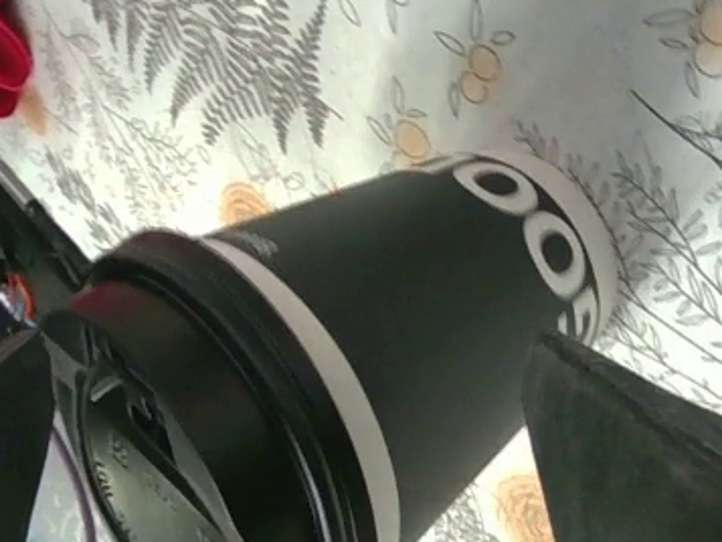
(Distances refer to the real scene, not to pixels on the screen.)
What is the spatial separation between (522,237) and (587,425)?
8.2 centimetres

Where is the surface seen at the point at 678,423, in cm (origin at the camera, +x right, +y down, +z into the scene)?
(3.6, 1.7, 10.2)

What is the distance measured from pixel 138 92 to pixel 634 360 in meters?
0.22

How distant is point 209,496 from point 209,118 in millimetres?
203

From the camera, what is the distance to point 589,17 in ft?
0.66

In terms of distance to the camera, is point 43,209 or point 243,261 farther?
point 43,209

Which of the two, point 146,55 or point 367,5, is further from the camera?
point 146,55

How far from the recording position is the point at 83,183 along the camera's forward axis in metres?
0.42

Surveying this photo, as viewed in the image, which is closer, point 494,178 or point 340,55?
point 494,178

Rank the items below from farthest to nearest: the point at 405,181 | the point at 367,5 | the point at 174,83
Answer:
the point at 174,83 > the point at 367,5 > the point at 405,181

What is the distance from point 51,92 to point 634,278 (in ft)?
0.98

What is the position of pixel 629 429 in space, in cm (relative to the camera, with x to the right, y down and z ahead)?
(3.1, 1.9, 10.6)

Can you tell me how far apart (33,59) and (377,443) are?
1.089 feet

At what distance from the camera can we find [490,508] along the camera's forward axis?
0.974 feet

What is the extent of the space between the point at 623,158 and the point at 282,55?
11.9cm

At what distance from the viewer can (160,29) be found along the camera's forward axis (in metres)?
0.32

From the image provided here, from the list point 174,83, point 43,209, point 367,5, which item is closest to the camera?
point 367,5

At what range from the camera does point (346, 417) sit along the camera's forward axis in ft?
0.48

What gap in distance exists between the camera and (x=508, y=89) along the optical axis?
22.3 centimetres

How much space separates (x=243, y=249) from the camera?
6.40 inches

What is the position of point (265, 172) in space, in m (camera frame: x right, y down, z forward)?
(-0.035, -0.035, 0.311)

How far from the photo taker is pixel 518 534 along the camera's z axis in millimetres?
290

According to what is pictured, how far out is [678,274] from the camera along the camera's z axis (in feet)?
0.69
